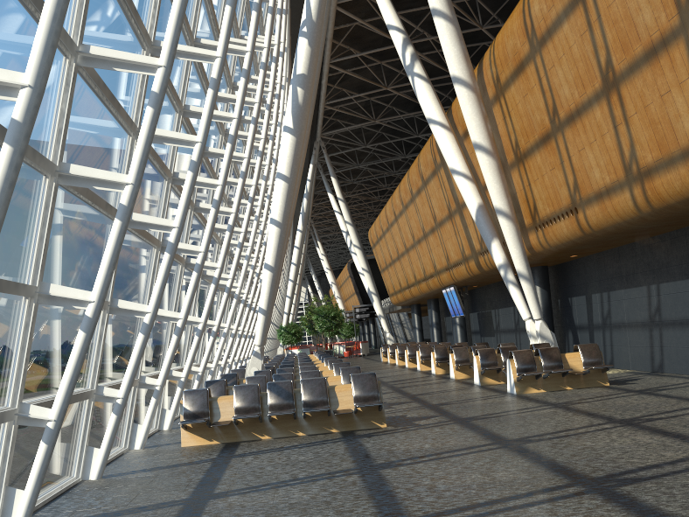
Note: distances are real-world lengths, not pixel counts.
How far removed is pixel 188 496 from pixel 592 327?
52.2 feet

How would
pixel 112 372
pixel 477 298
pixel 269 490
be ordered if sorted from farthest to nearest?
1. pixel 477 298
2. pixel 112 372
3. pixel 269 490

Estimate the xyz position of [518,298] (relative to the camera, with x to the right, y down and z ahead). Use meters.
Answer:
(4.75, 1.12, 21.37)

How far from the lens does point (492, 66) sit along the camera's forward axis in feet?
61.5

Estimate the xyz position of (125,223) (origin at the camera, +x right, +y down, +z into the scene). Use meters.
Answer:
(-2.00, -0.32, 7.01)

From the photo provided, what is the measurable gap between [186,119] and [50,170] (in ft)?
21.1

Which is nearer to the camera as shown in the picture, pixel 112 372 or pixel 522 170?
pixel 112 372

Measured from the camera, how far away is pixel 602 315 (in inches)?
807

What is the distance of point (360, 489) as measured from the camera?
733 cm

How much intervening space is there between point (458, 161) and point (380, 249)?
23605 millimetres

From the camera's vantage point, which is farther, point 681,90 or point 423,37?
point 423,37

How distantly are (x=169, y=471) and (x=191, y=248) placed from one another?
13.6ft

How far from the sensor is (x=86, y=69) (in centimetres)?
749

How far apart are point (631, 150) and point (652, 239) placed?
4502 mm

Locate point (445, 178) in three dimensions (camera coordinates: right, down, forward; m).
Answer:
(3.35, -2.66, 26.20)

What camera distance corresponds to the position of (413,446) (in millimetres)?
9786

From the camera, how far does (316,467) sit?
347 inches

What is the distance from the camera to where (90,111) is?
8021mm

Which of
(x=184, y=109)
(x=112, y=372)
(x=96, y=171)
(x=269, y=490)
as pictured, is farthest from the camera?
(x=184, y=109)

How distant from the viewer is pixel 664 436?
351 inches

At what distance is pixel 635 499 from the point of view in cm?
603

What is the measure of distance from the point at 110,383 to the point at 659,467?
704 cm

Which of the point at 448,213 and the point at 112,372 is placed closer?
the point at 112,372
